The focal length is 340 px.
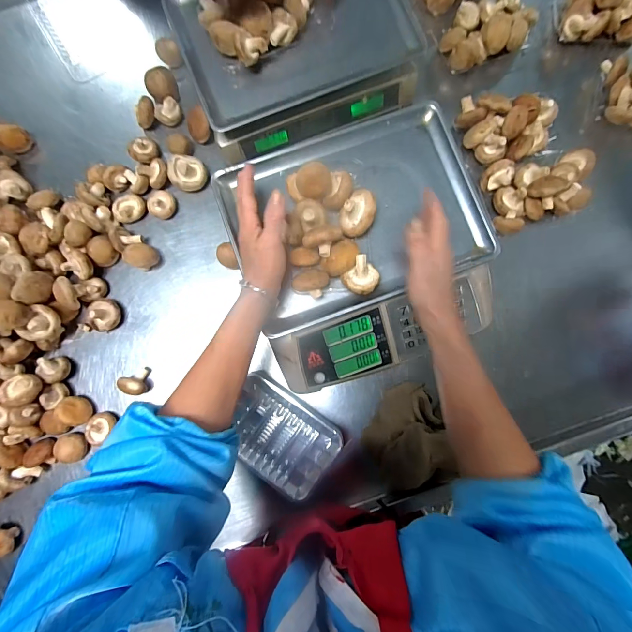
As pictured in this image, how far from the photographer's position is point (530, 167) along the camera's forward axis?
0.566 meters

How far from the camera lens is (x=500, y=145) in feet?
1.836

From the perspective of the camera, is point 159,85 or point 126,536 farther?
point 159,85

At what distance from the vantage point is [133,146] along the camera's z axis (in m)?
0.574

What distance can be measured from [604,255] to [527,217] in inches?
5.66

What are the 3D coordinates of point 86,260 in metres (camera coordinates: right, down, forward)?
(-0.364, -0.089, 0.548)

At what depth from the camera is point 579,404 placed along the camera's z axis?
0.550 meters

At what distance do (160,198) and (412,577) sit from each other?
0.598 meters

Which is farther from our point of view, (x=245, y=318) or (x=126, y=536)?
(x=245, y=318)

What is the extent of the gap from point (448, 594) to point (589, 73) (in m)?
0.839

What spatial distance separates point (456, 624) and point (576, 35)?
0.854 m

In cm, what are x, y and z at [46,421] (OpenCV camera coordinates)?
(-41.6, 16.2, 53.1)

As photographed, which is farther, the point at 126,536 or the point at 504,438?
the point at 504,438

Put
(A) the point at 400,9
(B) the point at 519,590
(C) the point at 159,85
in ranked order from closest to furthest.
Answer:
(B) the point at 519,590, (A) the point at 400,9, (C) the point at 159,85

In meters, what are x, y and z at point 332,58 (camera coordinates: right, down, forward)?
(0.025, -0.379, 0.508)

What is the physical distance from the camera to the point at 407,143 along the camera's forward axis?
0.487 m

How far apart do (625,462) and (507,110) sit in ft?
4.539

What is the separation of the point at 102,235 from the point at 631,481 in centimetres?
179.5

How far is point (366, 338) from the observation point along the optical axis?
0.519 metres

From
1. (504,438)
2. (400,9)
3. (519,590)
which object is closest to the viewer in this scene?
(519,590)

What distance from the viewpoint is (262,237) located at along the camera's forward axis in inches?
15.03

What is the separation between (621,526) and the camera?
1.216m

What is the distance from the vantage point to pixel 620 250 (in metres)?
0.575
